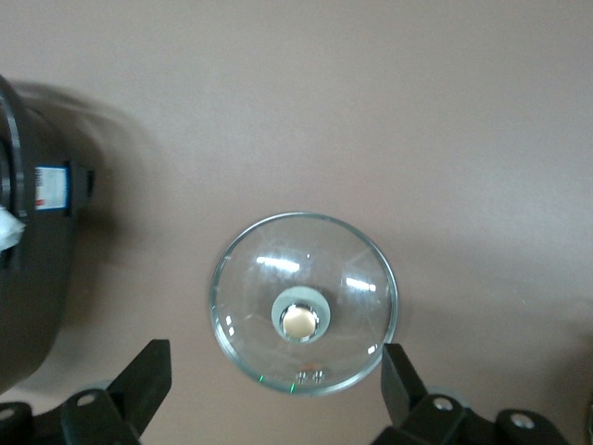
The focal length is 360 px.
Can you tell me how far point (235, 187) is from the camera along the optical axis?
0.458 m

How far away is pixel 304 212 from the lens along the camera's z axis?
1.487 ft

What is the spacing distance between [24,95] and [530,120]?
63.6cm

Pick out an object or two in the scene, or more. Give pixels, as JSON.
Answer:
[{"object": "glass lid", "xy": [304, 302]}]

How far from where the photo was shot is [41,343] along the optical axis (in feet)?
1.390

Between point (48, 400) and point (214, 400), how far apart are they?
24.2cm

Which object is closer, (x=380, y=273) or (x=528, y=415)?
(x=528, y=415)

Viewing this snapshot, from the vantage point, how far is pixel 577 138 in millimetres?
422

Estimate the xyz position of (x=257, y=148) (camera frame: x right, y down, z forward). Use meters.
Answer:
(-0.053, -0.097, 0.451)

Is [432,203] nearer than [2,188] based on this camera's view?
No

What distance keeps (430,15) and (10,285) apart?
536 mm

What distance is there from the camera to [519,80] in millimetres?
421

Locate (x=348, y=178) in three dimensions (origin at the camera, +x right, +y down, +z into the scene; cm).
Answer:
(6.1, -6.0, 44.7)

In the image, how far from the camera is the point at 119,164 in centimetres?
46.5

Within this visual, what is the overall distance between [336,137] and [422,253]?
7.09 inches

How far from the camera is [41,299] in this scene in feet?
1.291

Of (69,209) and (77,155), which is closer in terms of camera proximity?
(69,209)

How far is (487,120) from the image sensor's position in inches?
16.84
